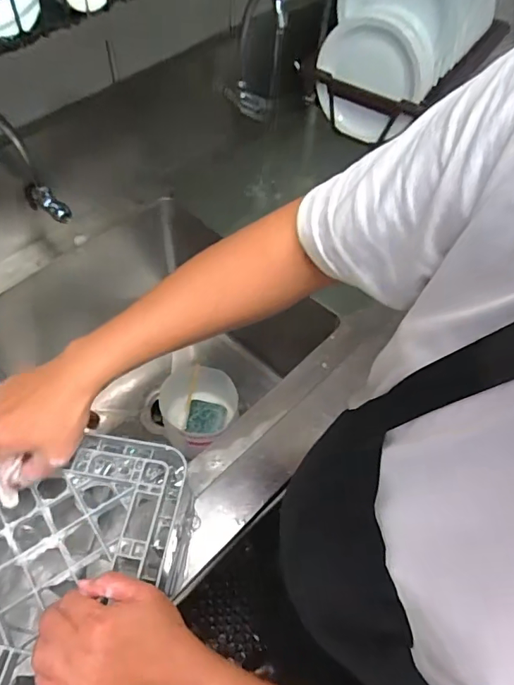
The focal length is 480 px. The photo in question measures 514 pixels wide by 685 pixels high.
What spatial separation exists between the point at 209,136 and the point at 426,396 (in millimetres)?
983

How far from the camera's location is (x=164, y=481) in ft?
1.589

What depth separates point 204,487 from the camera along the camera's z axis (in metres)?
0.631

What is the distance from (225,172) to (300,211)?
82.8 cm

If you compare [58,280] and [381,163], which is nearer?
[381,163]

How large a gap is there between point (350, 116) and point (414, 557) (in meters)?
0.988

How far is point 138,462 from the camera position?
49.5 cm

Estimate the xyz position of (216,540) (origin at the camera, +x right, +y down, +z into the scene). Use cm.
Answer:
(-5.3, 26.2, 59.0)

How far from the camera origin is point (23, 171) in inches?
33.19

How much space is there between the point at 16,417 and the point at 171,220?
704mm

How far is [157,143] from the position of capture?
1068 mm

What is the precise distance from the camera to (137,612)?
1.223 ft

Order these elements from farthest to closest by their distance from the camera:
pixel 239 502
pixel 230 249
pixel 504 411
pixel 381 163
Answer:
1. pixel 239 502
2. pixel 230 249
3. pixel 381 163
4. pixel 504 411

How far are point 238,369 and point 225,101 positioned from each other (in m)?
0.575

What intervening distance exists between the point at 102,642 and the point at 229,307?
30.6cm

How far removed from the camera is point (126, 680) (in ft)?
1.123

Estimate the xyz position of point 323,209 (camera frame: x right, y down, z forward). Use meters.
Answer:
(0.051, -0.100, 0.393)

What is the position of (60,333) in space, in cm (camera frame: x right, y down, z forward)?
(-41.1, -1.4, 97.9)

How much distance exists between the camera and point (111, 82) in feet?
3.043

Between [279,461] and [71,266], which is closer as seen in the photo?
[279,461]

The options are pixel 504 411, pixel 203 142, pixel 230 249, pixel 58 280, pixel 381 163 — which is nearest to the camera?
pixel 504 411

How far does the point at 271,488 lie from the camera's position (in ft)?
2.090

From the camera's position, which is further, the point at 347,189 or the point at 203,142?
the point at 203,142
